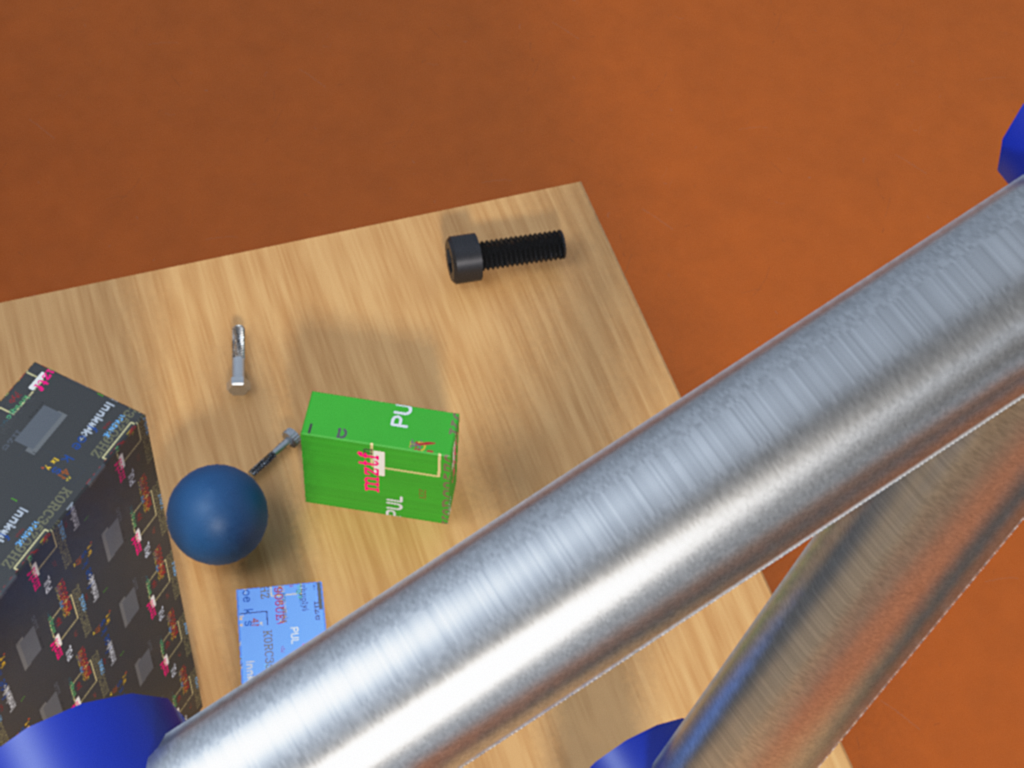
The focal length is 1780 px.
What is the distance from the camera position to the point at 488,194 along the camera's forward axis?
243.5 cm

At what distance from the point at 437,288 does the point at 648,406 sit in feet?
0.52

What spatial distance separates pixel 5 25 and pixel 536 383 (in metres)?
1.73

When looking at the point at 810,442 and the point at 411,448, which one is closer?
the point at 810,442

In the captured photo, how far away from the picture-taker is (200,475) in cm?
99.0

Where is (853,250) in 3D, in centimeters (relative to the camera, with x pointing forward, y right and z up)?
(241.0, 46.1, 18.0)

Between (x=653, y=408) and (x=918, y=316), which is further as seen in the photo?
(x=653, y=408)

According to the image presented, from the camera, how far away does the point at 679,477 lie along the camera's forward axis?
462mm

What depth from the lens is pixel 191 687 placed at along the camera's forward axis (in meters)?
0.94

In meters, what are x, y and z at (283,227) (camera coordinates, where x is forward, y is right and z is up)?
(2.381, -0.305, 0.209)

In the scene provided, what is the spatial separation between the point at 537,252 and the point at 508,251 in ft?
0.06

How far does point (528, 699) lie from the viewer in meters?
0.46

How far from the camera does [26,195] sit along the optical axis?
7.842 ft

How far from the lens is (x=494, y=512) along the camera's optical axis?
3.442ft

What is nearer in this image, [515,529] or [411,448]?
[515,529]

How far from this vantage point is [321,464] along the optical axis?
1.01 m

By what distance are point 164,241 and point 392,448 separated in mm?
1442

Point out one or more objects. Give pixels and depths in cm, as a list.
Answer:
- box (380, 457): 99.6 cm
- bolt (288, 440): 106.1 cm
